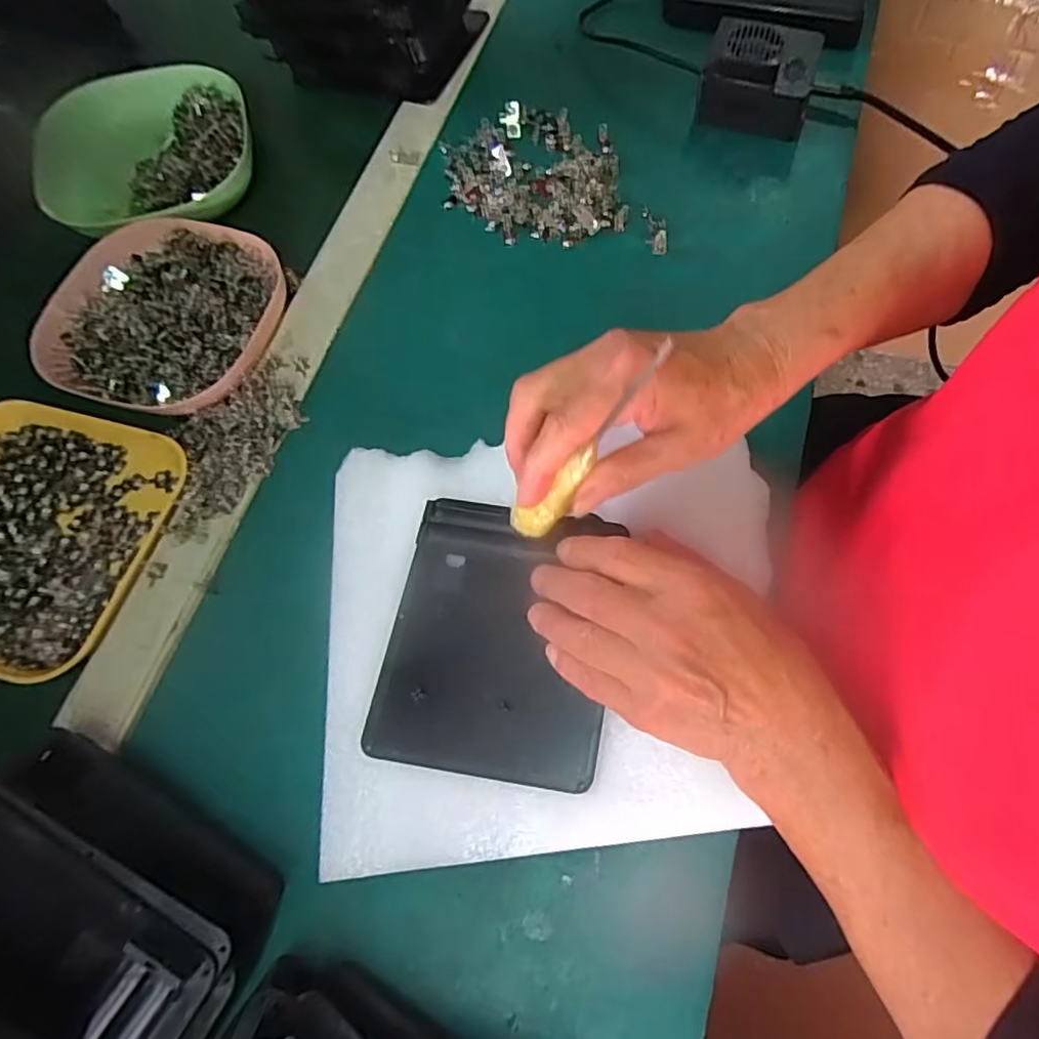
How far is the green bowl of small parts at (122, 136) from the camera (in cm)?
44.4
